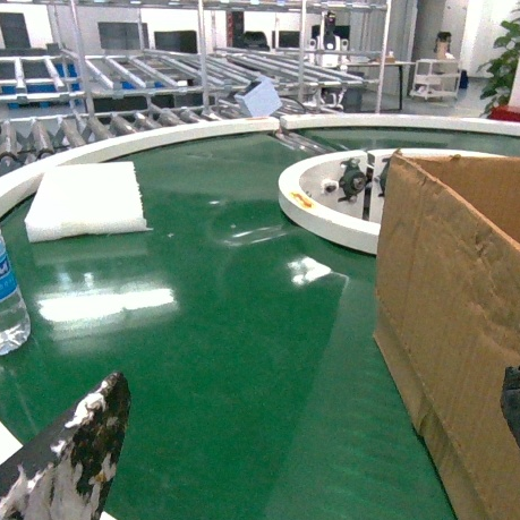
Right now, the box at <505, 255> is 17.3 centimeters from the gripper tips.
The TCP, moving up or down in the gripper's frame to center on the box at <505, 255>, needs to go 3.6 centimeters down.
